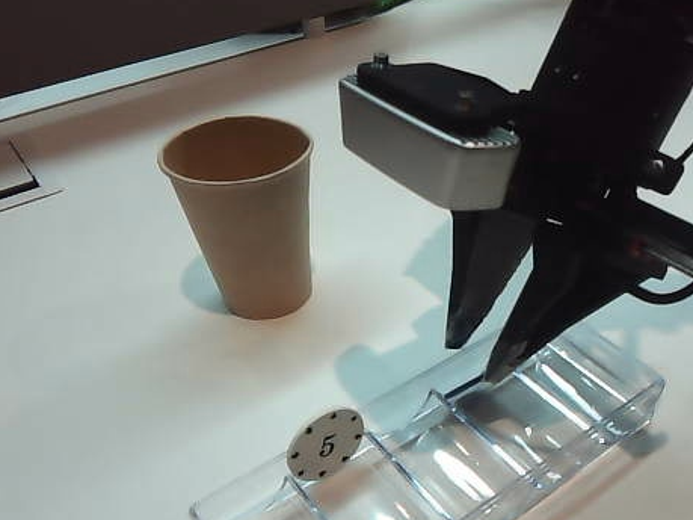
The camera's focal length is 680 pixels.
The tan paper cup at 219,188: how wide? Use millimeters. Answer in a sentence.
Measured across, the tan paper cup at 219,188 comes to 62 mm.

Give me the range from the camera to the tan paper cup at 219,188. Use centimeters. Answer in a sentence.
The distance from the camera to the tan paper cup at 219,188 is 32.3 cm.

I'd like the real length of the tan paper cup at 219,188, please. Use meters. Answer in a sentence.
The real-world length of the tan paper cup at 219,188 comes to approximately 0.107 m.

